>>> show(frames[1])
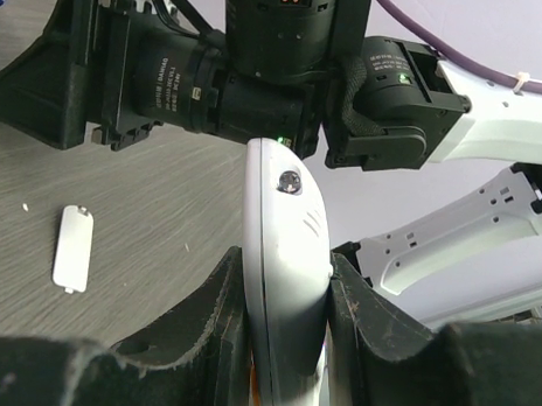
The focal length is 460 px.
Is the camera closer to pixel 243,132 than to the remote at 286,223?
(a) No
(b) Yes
(a) No
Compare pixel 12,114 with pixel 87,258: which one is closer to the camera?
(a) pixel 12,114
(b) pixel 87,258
(a) pixel 12,114
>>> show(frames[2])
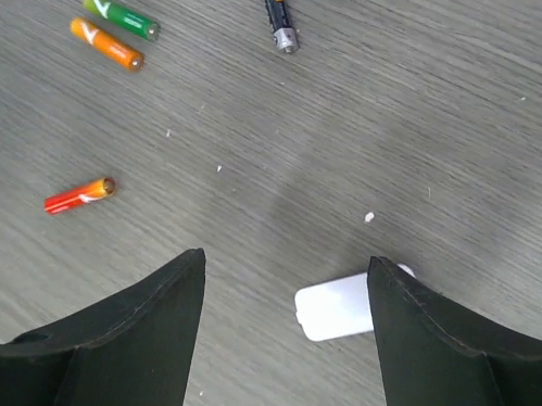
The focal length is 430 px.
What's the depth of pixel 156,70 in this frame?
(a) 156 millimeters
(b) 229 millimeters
(b) 229 millimeters
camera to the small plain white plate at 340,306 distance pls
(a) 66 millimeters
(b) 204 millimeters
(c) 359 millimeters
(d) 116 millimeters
(b) 204 millimeters
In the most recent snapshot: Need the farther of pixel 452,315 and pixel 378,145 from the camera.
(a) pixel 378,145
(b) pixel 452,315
(a) pixel 378,145
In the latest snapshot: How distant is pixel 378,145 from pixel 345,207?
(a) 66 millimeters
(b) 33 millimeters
(b) 33 millimeters
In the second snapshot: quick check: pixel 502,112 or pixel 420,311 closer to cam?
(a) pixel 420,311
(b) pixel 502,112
(a) pixel 420,311
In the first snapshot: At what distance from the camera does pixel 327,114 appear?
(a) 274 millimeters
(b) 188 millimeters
(a) 274 millimeters
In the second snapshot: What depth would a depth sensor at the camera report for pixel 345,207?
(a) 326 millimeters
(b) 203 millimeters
(b) 203 millimeters
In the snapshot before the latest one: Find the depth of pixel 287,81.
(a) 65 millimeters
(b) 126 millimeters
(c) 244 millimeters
(c) 244 millimeters
